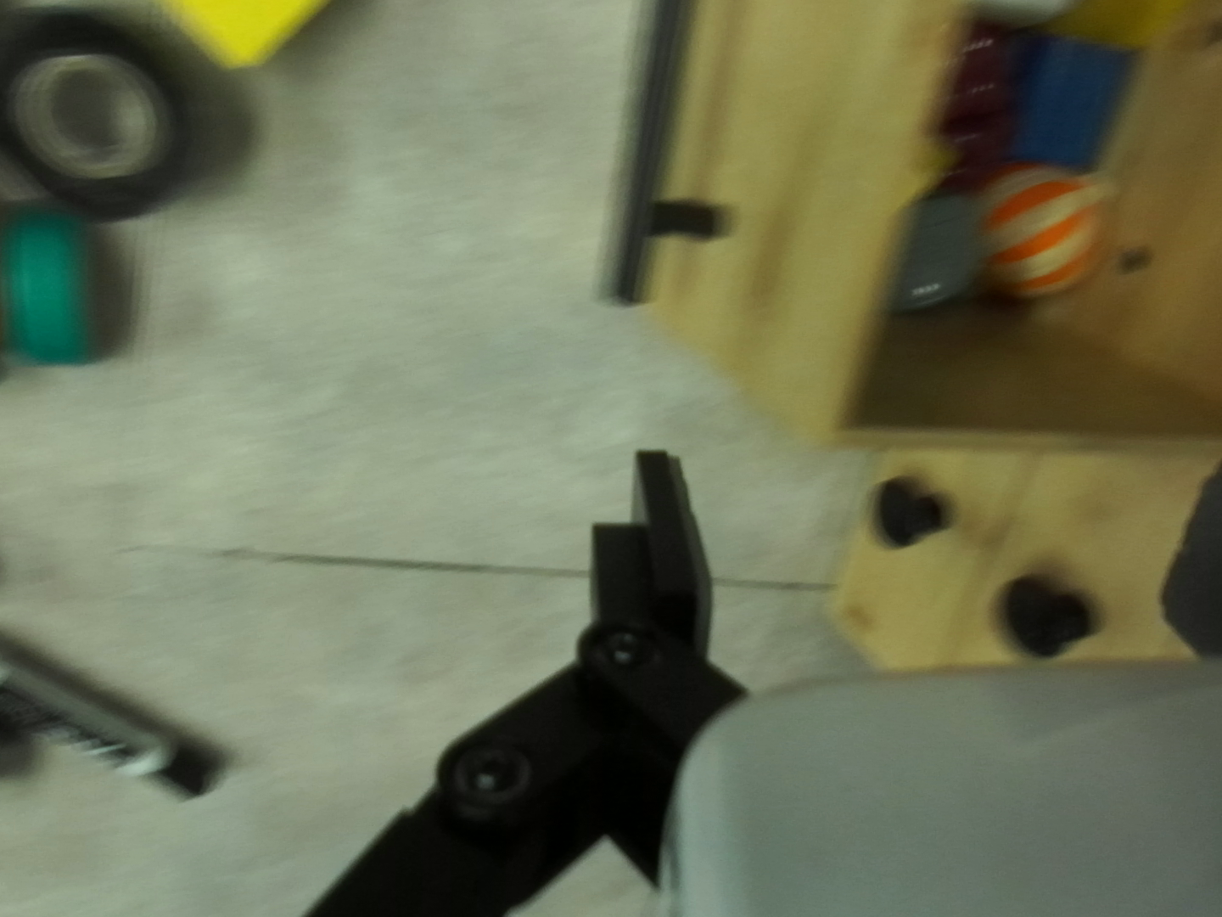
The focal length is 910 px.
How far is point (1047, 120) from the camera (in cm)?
32.3
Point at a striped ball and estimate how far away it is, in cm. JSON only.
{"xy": [1043, 230], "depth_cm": 32.8}
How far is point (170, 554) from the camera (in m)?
0.35
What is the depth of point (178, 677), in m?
0.37
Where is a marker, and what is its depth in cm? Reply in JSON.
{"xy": [78, 714], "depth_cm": 34.9}
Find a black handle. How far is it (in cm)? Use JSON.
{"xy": [638, 170], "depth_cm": 25.2}
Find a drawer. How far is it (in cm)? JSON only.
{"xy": [766, 205], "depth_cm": 24.5}
